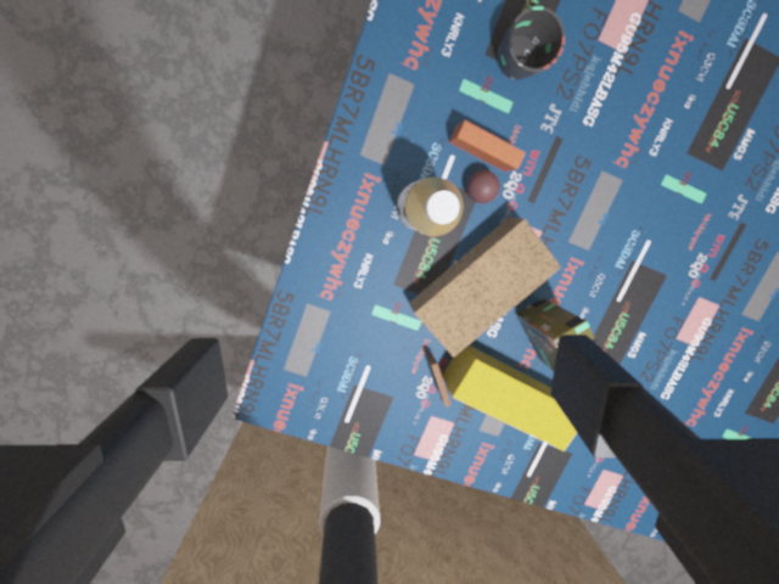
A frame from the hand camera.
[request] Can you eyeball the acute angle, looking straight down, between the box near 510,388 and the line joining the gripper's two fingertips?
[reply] 30°
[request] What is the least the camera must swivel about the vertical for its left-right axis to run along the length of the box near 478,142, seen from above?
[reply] 25°
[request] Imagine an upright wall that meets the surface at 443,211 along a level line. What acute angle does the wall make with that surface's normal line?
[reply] 0°
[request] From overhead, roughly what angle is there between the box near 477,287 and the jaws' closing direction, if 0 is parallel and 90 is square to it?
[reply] 41°
